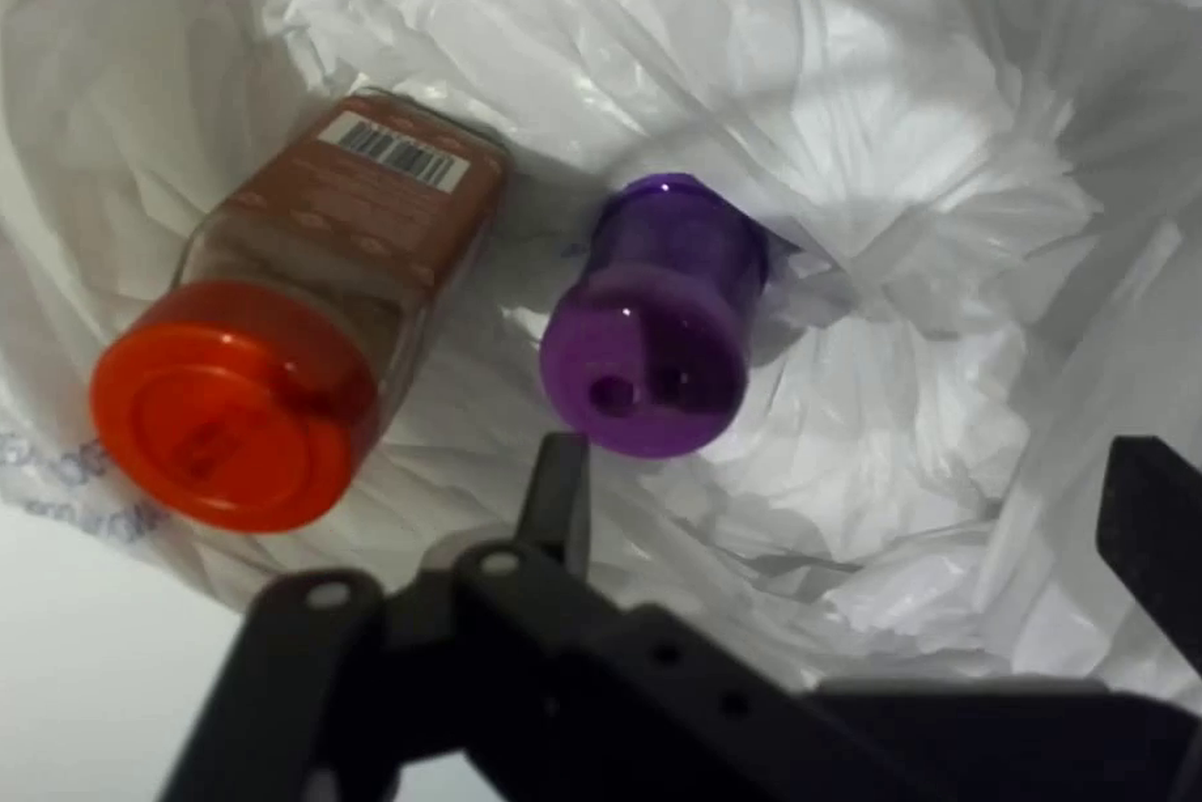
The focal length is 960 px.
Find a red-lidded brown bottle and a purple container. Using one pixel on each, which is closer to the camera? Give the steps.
Red-lidded brown bottle: at (234, 408), depth: about 15.2 cm
Purple container: at (666, 304), depth: about 19.2 cm
Depths: 15.2 < 19.2
Closer to the camera: red-lidded brown bottle
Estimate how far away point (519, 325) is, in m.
0.263
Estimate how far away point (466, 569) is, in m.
0.113
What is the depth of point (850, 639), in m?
0.289
